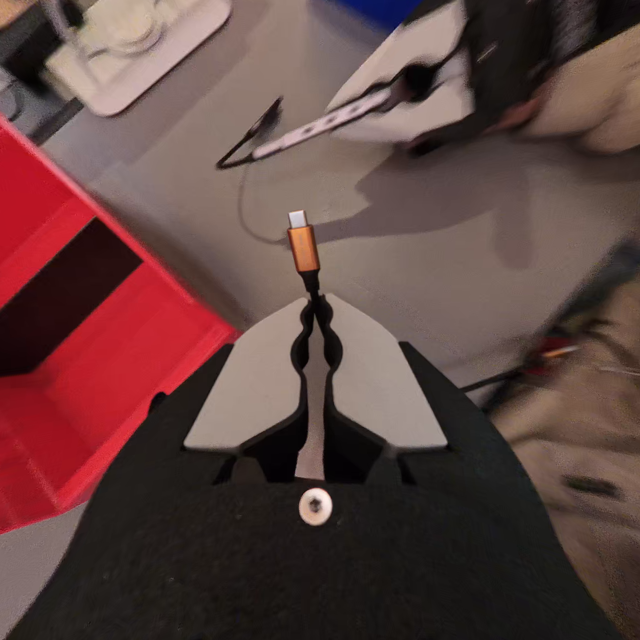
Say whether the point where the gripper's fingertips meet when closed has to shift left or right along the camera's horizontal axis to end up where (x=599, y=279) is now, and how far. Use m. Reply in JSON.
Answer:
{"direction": "right", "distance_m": 0.314}

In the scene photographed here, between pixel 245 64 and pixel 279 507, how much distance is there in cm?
46.5

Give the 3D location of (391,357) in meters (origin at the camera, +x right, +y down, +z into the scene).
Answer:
(0.024, 0.012, 0.089)

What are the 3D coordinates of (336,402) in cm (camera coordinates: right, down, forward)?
(0.4, 2.3, 7.3)

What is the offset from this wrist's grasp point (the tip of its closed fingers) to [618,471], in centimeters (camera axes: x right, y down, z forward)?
(23.5, 12.8, 6.7)

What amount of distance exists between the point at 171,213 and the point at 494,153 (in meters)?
0.365

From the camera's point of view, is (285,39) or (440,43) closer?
(440,43)

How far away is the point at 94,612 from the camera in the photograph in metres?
0.038

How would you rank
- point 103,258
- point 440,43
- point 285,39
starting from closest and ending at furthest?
1. point 440,43
2. point 103,258
3. point 285,39

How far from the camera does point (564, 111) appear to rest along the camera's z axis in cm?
24.2

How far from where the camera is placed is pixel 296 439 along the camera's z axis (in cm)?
7.2

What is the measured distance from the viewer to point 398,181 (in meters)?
0.293

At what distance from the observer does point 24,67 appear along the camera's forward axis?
35.0cm

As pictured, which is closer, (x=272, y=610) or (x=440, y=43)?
(x=272, y=610)

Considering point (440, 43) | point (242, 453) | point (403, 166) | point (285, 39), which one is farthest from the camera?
point (285, 39)

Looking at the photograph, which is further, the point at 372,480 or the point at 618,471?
the point at 618,471

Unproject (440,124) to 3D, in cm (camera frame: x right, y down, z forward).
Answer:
(9.1, -14.8, 20.3)

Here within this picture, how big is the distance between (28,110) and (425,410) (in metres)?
0.585

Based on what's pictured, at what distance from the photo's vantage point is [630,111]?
0.227 metres

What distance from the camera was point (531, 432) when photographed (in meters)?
0.267

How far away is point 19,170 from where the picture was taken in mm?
273

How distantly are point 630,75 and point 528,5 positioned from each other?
0.119m

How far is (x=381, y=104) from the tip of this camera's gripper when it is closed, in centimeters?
16.2

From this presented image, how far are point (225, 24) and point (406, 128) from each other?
0.342 metres

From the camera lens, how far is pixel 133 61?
348 millimetres

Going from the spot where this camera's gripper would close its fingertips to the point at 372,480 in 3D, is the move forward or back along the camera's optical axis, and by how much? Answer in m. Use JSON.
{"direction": "back", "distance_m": 0.087}
